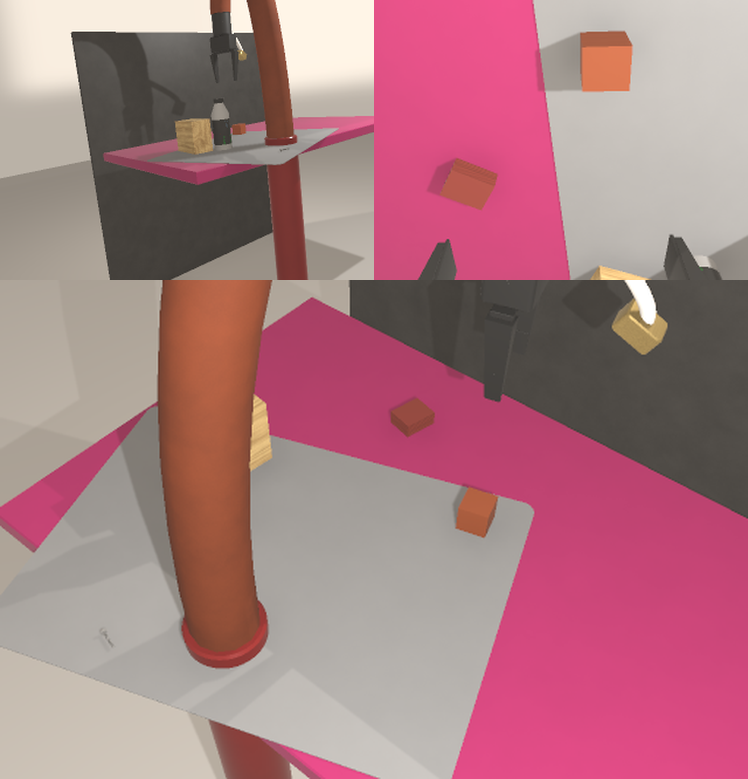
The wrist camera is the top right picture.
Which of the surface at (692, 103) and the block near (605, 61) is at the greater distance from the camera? The surface at (692, 103)
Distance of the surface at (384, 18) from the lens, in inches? Approximately 11.1 inches
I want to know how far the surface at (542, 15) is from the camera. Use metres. Approximately 0.278 metres
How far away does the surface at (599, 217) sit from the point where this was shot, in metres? Approximately 0.405 metres
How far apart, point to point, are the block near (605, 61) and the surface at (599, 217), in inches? Approximately 7.9 inches
